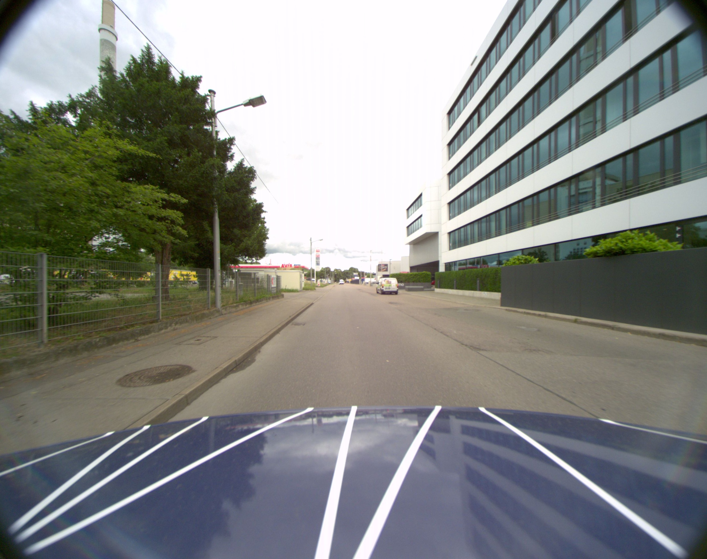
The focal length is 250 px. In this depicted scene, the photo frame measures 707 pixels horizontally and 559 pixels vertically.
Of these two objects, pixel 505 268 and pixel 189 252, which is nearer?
pixel 505 268

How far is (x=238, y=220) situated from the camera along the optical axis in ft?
33.6

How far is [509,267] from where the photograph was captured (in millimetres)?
11496

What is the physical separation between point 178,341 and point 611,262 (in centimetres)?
1201

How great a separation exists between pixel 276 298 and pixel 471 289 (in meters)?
15.5

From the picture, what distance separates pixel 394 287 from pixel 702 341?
65.4 ft

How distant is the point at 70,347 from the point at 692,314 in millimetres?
12731

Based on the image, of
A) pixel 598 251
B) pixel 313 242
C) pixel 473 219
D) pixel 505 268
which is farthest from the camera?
pixel 313 242

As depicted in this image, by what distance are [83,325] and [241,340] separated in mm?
3603

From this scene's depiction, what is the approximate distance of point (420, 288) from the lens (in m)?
31.3

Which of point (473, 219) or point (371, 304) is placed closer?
point (371, 304)

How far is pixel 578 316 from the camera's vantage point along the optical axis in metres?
8.04

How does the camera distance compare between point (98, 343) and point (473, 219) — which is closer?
point (98, 343)

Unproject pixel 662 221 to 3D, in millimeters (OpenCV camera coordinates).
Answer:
(12230, -2420, 9875)

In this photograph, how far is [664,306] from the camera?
5925 millimetres

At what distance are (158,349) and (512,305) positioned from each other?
12.8 m

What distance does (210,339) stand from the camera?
6747 mm

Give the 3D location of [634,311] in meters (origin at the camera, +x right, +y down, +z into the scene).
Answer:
(7.34, 0.76, 6.52)

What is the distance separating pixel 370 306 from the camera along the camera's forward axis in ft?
48.1

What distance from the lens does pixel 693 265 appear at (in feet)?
17.7

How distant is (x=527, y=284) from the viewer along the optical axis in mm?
10286

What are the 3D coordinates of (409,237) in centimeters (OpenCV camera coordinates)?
(1029, -829, 4657)

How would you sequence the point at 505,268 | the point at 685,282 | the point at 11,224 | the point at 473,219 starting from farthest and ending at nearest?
1. the point at 473,219
2. the point at 505,268
3. the point at 685,282
4. the point at 11,224
